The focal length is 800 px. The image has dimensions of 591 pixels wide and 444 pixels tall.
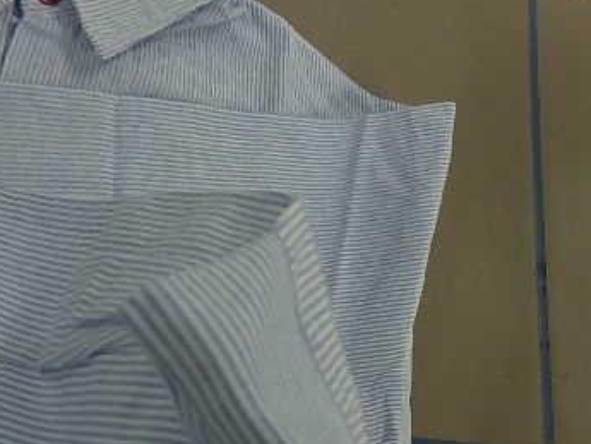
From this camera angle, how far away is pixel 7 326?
33.1 centimetres

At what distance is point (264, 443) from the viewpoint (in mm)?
157

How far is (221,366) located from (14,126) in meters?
0.234

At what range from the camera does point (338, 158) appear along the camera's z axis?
45.4cm

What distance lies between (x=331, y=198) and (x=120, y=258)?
0.499ft

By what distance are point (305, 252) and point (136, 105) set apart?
8.71 inches

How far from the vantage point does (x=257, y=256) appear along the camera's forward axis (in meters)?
0.183

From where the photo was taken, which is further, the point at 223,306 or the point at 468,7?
the point at 468,7

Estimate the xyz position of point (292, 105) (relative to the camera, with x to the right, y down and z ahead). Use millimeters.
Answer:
(-2, -66, 456)

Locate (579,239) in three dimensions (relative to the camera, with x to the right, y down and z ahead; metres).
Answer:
(0.217, 0.013, 0.595)

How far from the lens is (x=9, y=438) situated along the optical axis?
0.320 meters

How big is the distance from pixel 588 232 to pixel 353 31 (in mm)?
249

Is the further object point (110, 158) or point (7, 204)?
point (110, 158)

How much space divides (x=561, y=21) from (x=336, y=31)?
0.259m

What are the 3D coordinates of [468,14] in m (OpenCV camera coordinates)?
(0.127, -0.152, 0.582)

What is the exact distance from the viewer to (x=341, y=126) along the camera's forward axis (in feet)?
1.504

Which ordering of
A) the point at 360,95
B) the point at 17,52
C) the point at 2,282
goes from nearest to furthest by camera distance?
the point at 2,282 → the point at 17,52 → the point at 360,95

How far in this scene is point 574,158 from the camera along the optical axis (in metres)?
0.618

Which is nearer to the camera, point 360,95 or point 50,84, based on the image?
point 50,84

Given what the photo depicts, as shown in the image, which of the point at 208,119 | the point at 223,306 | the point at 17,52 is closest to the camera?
the point at 223,306

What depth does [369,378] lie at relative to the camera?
1.402ft

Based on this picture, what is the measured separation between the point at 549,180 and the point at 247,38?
0.879 ft

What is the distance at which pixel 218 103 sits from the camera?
0.425m
